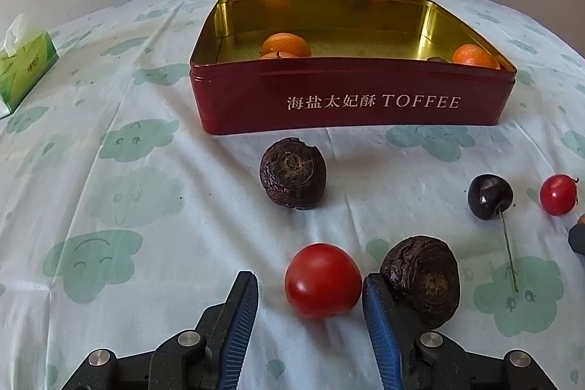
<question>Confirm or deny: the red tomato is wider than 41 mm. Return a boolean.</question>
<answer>false</answer>
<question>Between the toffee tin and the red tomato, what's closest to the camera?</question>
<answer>red tomato</answer>
